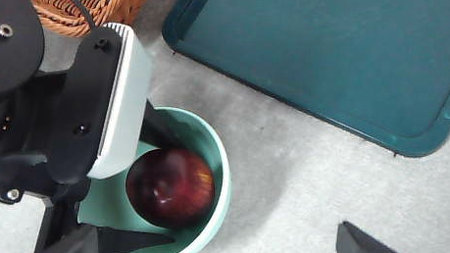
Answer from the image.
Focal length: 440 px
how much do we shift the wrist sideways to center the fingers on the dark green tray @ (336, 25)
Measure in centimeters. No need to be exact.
For the dark green tray @ (336, 25): 10 centimeters right.
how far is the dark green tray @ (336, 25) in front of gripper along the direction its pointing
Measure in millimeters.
About 282 millimeters, forward only.
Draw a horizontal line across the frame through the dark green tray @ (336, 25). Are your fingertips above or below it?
The fingertips appear below the dark green tray @ (336, 25) in the frame.
